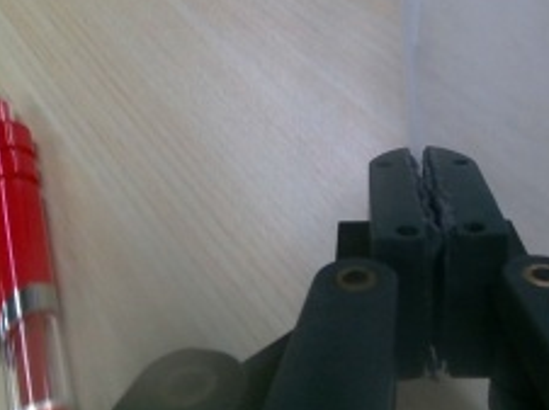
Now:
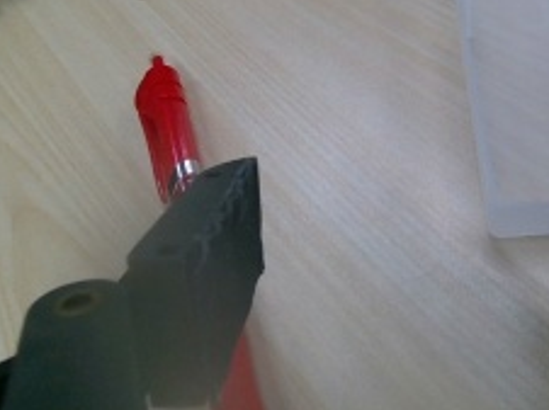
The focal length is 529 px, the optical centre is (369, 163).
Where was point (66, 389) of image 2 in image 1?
on the gripper
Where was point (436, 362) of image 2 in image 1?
out of view
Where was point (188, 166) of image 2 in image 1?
[32, 294]
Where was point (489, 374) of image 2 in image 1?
out of view
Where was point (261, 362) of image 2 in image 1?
out of view
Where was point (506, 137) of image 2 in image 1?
hidden
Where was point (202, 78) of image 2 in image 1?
[66, 131]
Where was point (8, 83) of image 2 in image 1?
out of view
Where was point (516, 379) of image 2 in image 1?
out of view
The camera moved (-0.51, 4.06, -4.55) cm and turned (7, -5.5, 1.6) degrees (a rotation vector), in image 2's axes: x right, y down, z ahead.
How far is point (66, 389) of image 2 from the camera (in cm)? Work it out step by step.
Match in image 1: it moves with the camera, so can't triangulate
Depth ≈ 5.2 cm
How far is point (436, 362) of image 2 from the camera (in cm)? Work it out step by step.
Match in image 1: out of view, so can't triangulate
Depth ≈ 12.4 cm
